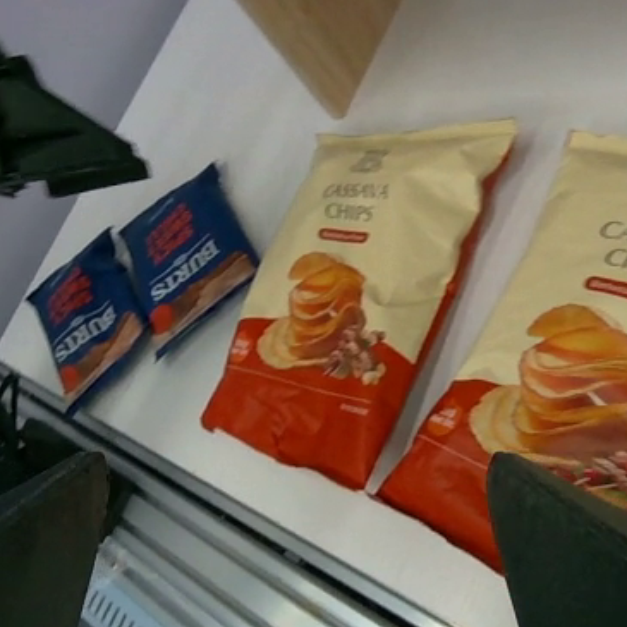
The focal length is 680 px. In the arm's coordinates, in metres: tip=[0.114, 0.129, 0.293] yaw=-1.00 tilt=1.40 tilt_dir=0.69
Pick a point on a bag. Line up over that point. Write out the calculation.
Bag: pixel (351, 296)
Going straight down, the gripper lands at: (597, 613)
Error right in the image ≈ -0.116 m
Error up in the image ≈ 0.222 m
Image right, in the arm's axes = (cos(yaw), sin(yaw)) = (cos(-1.00), sin(-1.00)) = (0.540, -0.841)
Image up, in the arm's axes = (-sin(yaw), cos(yaw)) = (0.841, 0.540)
Move = error right × image right + error up × image up = -0.116 × (0.540, -0.841) + 0.222 × (0.841, 0.540) = (0.124, 0.217) m
Goal = tip + move = (0.114, 0.129) + (0.124, 0.217) = (0.238, 0.346) m
Length of the move = √(0.124² + 0.217²) = 0.250 m
Lined up already (within 0.02 m)? 0.250 ≥ 0.02, so no
